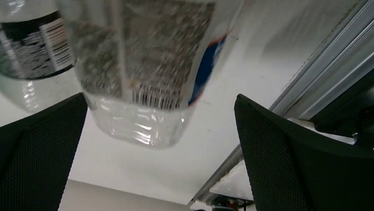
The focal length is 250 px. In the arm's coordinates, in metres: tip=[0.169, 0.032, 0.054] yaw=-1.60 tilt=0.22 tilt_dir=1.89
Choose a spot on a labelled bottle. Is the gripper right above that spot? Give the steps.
Labelled bottle: pixel (153, 10)
Where the gripper would land: (161, 99)
Error right in the image ≈ 0.005 m (as if seen from straight overhead; perspective puts the point's pixel left of the landing spot)
Error up in the image ≈ 0.083 m
Image right, in the arm's axes = (cos(yaw), sin(yaw)) = (cos(-1.60), sin(-1.60)) = (-0.029, -1.000)
Image up, in the arm's axes = (-sin(yaw), cos(yaw)) = (1.000, -0.029)
Move = error right · image right + error up · image up = 0.005 · (-0.029, -1.000) + 0.083 · (1.000, -0.029) = (0.083, -0.007) m
Goal = tip + move = (0.169, 0.032) + (0.083, -0.007) = (0.252, 0.025) m
Distance to move = √(0.083² + (-0.007)²) = 0.083 m
Lined up (within 0.02 m)? 0.083 ≥ 0.02, so no
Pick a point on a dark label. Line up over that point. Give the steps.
Dark label: pixel (20, 37)
Where the gripper would land: (161, 99)
Error right in the image ≈ -0.055 m
Error up in the image ≈ 0.056 m
Image right, in the arm's axes = (cos(yaw), sin(yaw)) = (cos(-1.60), sin(-1.60)) = (-0.029, -1.000)
Image up, in the arm's axes = (-sin(yaw), cos(yaw)) = (1.000, -0.029)
Move = error right · image right + error up · image up = -0.055 · (-0.029, -1.000) + 0.056 · (1.000, -0.029) = (0.058, 0.053) m
Goal = tip + move = (0.169, 0.032) + (0.058, 0.053) = (0.227, 0.085) m
Distance to move = √(0.058² + 0.053²) = 0.079 m
Already lined up (within 0.02 m)? 0.079 ≥ 0.02, so no
